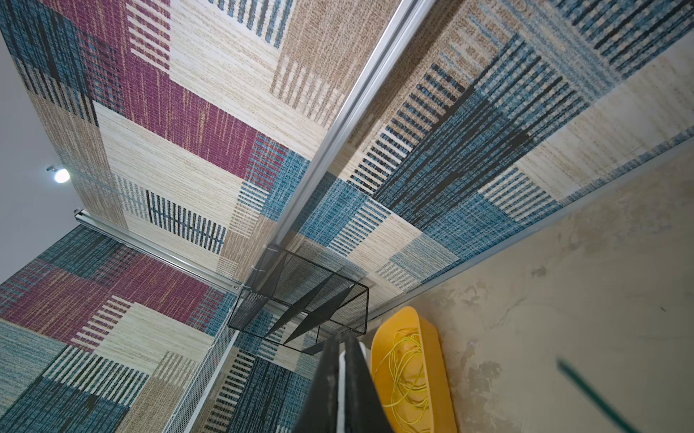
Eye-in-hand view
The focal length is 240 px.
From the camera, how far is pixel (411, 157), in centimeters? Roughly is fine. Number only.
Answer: 44
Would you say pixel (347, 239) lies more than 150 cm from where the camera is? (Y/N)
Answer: N.
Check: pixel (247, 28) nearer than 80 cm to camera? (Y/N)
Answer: Y.
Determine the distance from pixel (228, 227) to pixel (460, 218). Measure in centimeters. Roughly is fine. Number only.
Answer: 59
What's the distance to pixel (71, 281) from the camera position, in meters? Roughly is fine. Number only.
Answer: 0.71
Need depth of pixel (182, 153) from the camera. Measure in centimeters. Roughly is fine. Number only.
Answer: 52
